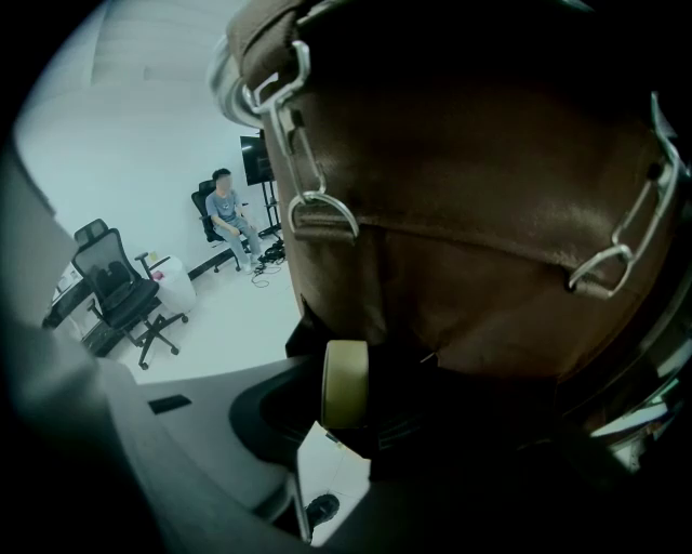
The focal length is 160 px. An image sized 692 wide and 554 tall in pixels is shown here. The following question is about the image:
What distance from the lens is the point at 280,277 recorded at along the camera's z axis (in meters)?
1.951

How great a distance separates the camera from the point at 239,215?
6.583 ft

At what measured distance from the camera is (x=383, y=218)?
0.061 metres

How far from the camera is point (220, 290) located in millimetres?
1808

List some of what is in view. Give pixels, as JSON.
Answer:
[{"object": "beige tape roll", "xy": [347, 384]}]

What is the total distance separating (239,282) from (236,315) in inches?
22.21

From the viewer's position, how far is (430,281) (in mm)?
69

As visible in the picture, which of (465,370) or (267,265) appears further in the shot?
(267,265)

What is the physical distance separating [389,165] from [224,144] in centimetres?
331.4

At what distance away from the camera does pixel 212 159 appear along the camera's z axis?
175.8 cm

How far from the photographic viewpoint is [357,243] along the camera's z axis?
7.4 cm

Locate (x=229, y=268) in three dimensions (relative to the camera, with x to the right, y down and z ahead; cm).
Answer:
(-176.5, -6.9, 217.0)

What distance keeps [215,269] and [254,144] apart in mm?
2274

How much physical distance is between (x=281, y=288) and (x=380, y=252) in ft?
6.216

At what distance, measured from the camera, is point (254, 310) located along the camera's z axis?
1558 mm

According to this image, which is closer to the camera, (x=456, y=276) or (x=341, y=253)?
(x=456, y=276)

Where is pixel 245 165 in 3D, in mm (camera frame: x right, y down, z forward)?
(-1724, -1875, 2242)

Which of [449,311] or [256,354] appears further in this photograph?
[256,354]
